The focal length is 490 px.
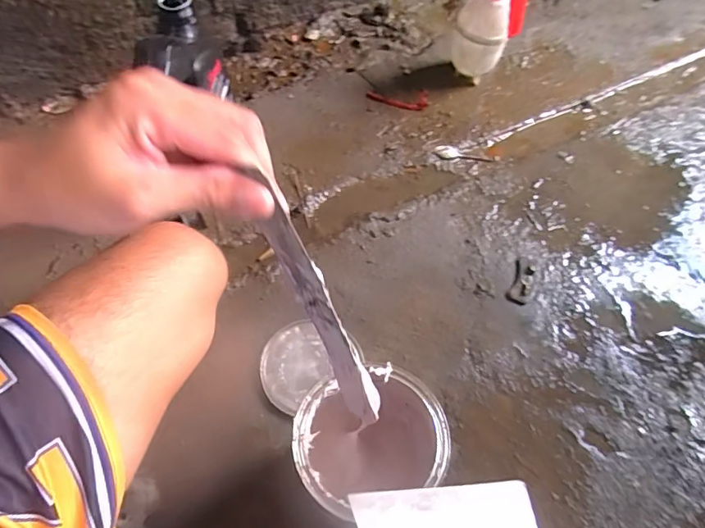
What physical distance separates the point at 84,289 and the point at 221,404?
1.047ft

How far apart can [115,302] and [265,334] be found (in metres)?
0.339

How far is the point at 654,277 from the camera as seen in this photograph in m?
0.843

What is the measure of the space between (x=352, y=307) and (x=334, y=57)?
631mm

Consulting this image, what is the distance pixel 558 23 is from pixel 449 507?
1170mm

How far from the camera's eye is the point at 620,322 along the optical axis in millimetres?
804

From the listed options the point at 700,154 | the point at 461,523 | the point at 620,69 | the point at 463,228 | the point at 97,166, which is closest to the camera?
the point at 97,166

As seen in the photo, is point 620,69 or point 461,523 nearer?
point 461,523

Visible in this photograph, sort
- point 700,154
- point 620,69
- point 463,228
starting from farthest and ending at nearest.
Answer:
1. point 620,69
2. point 700,154
3. point 463,228

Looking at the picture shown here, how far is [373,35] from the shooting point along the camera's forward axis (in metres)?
1.150

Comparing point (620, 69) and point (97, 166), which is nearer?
point (97, 166)

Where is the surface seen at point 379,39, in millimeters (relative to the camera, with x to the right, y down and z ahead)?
(65, -527, 1143)

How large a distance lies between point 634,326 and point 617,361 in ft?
0.251

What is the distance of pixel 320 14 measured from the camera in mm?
1173

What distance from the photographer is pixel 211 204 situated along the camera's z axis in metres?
0.242

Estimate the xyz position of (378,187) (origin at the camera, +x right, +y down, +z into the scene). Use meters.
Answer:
(0.050, -0.148, 0.937)

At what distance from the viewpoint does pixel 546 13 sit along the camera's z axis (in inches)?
46.20

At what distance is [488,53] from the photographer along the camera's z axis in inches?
38.10

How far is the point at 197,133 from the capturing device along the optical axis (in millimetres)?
236

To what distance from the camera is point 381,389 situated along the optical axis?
601mm

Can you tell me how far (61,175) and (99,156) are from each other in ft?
0.062

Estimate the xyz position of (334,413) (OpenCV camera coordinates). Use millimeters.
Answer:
(-24, 193, 628)

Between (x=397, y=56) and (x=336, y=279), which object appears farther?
(x=397, y=56)
